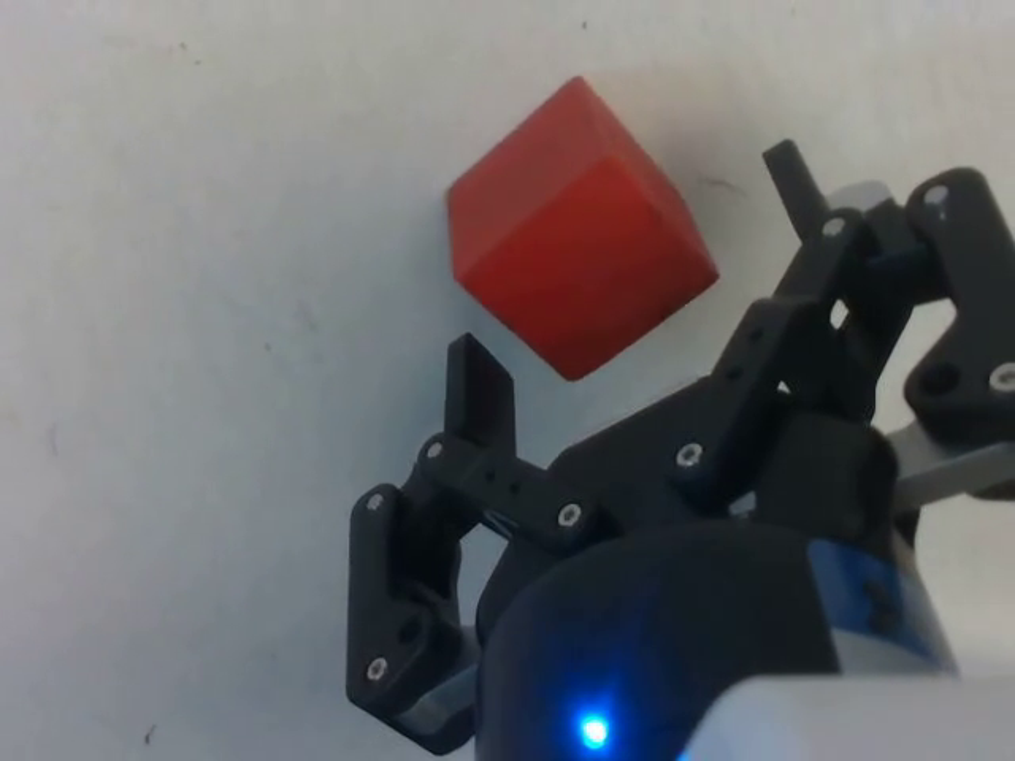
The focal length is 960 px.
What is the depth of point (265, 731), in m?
0.434
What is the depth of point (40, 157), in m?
0.262
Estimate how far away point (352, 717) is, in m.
0.433
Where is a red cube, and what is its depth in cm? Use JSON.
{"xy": [576, 241], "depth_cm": 23.4}
